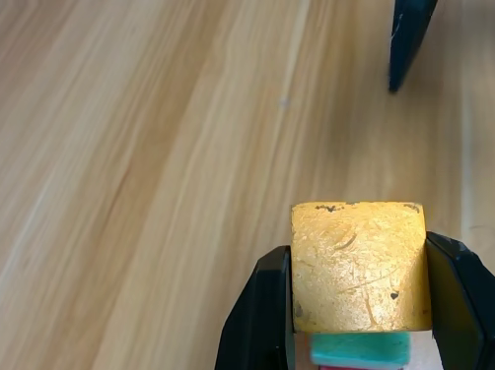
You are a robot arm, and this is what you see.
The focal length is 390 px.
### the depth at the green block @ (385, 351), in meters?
It's roughly 0.157 meters from the lens.

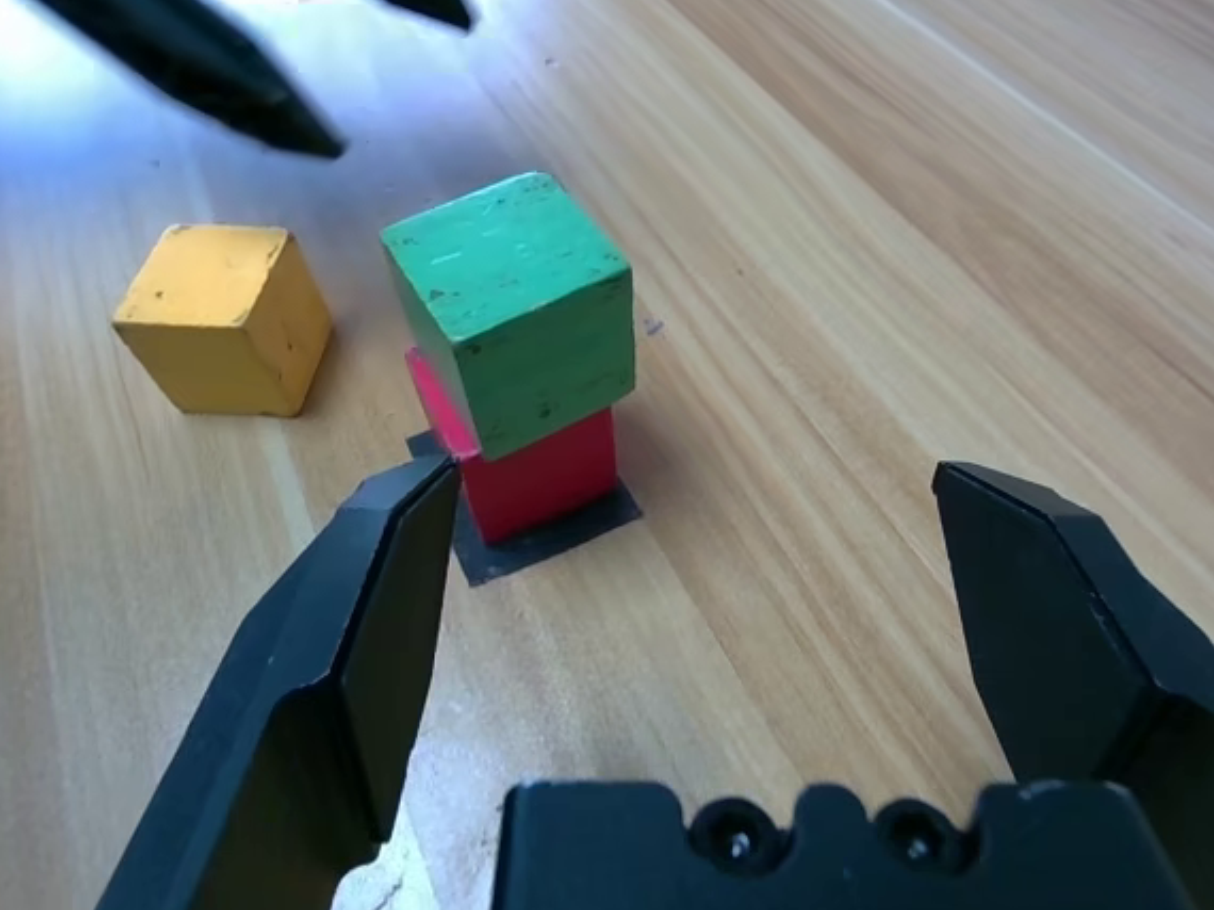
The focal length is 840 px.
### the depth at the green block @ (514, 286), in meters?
It's roughly 0.167 meters from the lens.

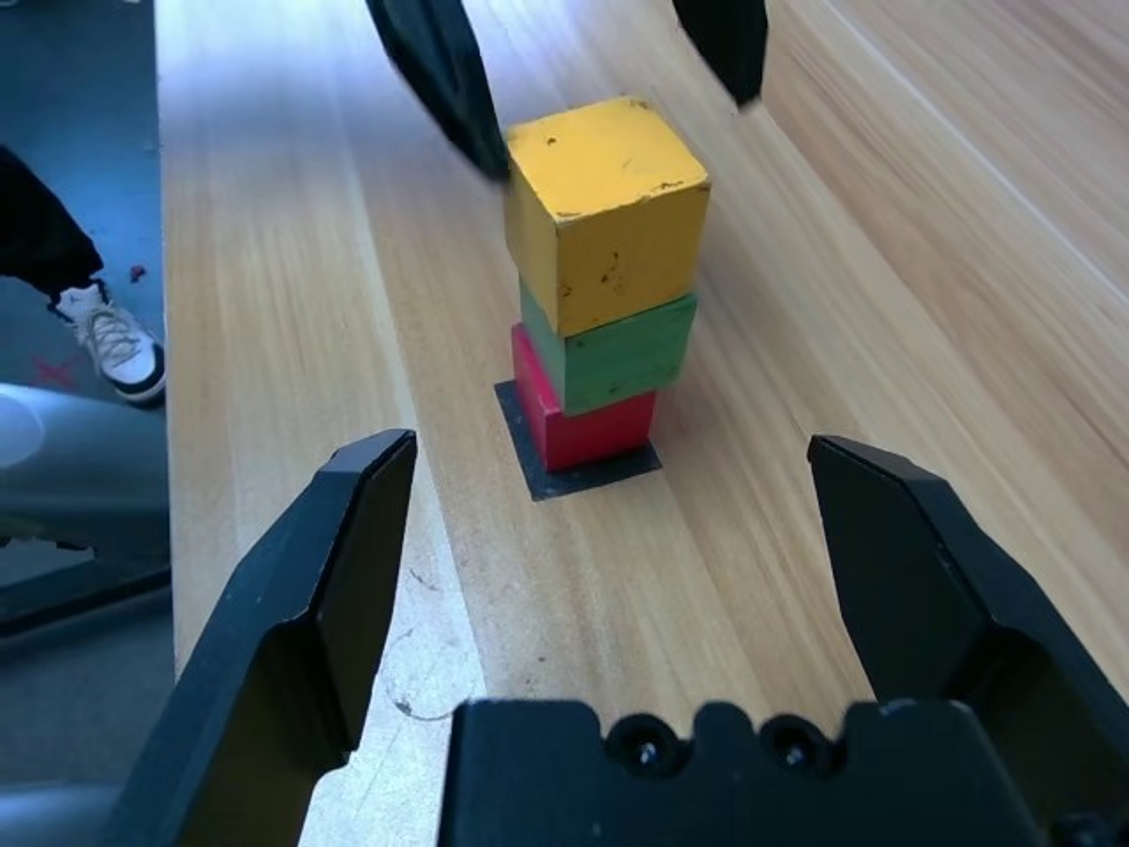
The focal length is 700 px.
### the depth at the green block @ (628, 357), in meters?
It's roughly 0.205 meters from the lens.

